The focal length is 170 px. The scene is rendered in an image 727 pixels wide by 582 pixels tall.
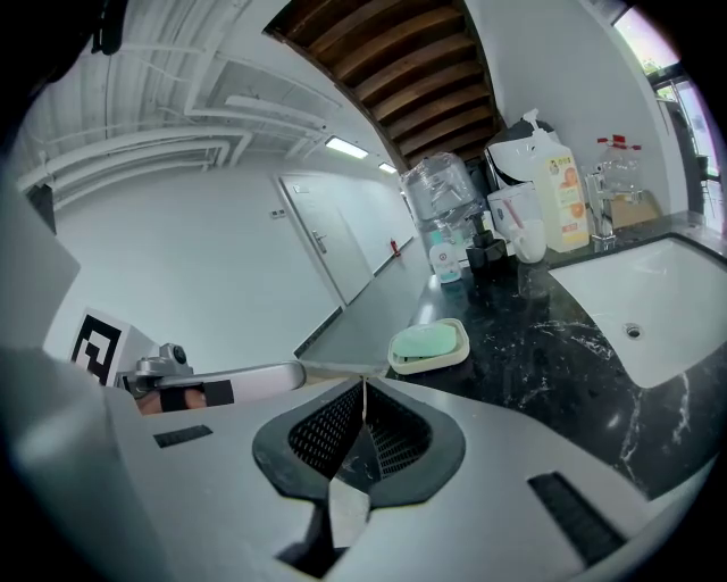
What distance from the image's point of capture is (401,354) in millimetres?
213

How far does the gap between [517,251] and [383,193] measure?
4822mm

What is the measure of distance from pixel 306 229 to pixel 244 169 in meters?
1.031

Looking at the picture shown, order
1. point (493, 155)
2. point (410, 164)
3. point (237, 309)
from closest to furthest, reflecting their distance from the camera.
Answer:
point (493, 155) → point (237, 309) → point (410, 164)

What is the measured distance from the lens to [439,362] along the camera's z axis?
0.183m

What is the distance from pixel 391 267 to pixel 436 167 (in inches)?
88.98

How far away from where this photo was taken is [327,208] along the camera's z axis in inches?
96.51

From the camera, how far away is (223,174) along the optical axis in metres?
1.277

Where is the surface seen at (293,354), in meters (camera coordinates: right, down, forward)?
(-0.718, 0.632, 1.618)

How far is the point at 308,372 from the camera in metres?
1.486

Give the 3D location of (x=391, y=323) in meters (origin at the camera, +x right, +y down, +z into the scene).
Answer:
(0.232, 0.273, 1.458)

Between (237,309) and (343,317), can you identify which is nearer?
(237,309)

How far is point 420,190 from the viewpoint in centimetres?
115.3

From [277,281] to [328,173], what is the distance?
2.233 m

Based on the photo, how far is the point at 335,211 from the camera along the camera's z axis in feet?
8.472

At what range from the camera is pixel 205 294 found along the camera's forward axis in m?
1.104

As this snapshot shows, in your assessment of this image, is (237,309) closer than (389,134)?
Yes

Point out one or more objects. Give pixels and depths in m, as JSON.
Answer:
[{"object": "dish", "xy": [452, 359], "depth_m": 0.179}]
